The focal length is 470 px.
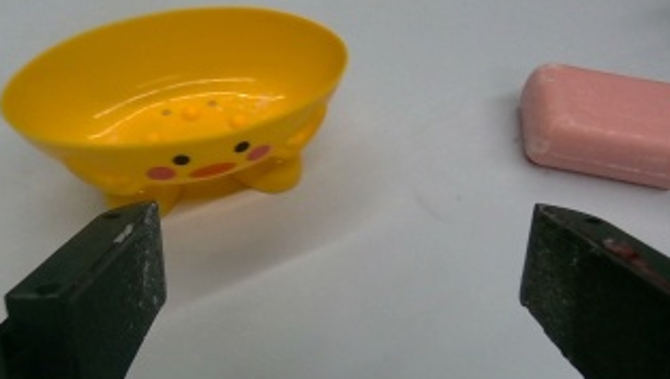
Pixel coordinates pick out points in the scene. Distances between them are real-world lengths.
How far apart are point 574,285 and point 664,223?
0.597 feet

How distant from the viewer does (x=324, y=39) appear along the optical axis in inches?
7.72

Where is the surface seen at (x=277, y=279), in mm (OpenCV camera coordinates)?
(-24, 36, 184)

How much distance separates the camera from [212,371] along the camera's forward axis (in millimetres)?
159

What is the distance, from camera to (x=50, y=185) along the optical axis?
0.197m

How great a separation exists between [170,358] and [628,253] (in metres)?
0.144

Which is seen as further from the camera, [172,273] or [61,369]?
[172,273]

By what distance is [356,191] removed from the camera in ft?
0.710

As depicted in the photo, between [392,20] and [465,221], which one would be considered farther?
[392,20]

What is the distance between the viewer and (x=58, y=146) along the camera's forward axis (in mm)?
141

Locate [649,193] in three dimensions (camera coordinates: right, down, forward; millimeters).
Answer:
(152, 2, 237)

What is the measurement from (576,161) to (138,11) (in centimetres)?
25.9

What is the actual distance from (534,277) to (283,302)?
107 millimetres

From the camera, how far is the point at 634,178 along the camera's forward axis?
0.230m

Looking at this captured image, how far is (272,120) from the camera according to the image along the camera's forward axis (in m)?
0.160

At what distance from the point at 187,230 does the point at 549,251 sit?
14.6 centimetres

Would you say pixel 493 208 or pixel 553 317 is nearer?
pixel 553 317

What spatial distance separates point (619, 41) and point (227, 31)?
0.854ft

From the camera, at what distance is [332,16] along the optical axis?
11.79 inches

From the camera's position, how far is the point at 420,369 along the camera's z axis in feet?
0.557

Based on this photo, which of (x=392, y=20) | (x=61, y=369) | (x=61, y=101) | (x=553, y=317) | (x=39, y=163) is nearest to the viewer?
(x=61, y=369)

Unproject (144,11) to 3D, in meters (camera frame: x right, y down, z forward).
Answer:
(-0.118, -0.110, 0.281)

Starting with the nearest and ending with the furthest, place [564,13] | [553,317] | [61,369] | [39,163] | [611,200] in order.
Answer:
1. [61,369]
2. [553,317]
3. [39,163]
4. [611,200]
5. [564,13]
